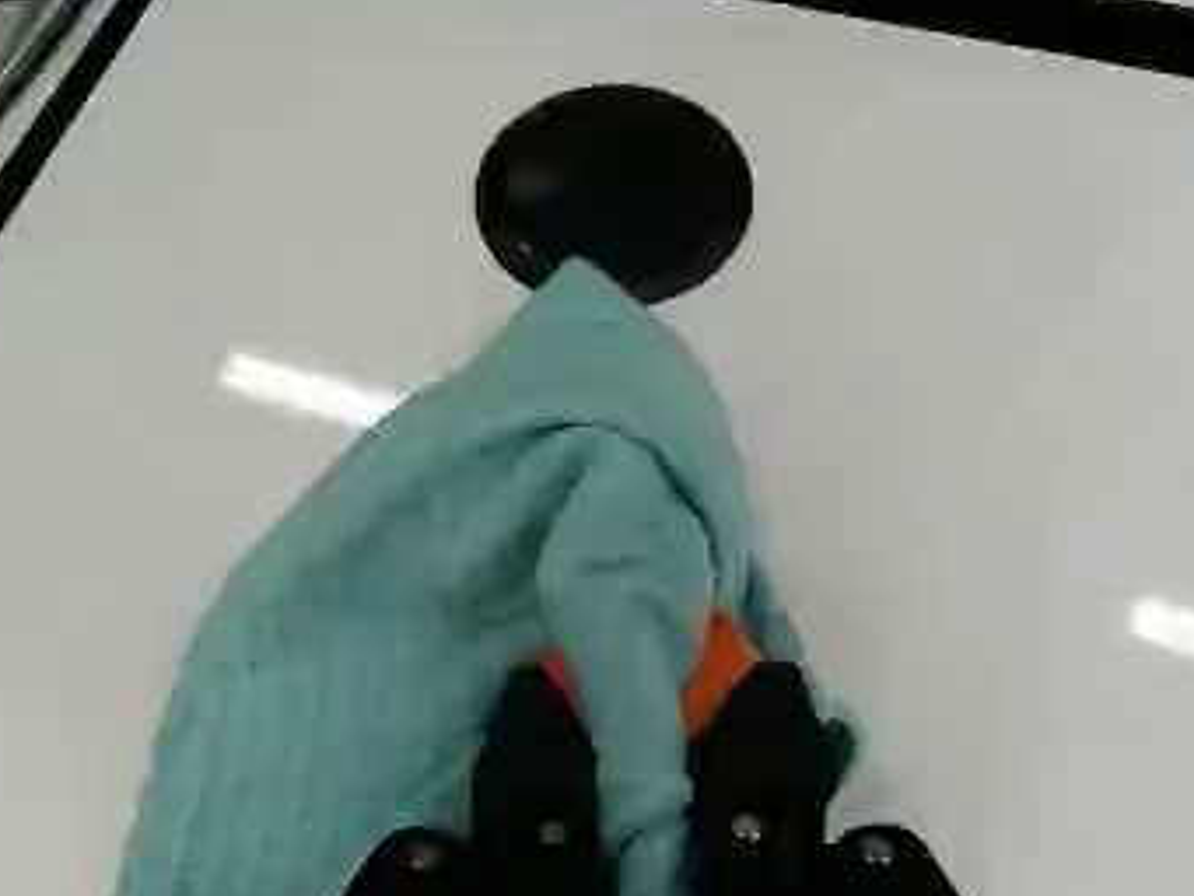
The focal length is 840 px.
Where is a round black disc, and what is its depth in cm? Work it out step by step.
Pixel: (614, 176)
Edges: (482, 170), (748, 211)
Size in pixels = √((748 − 482)² + (211 − 170)²) = 269 px
True size ≈ 8.8 cm
Depth = focal length × true size / size in pixels = 840 × 8.8 / 269 = 27.5 cm
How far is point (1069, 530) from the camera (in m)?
0.229
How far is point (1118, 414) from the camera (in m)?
0.241
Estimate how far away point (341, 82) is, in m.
0.289
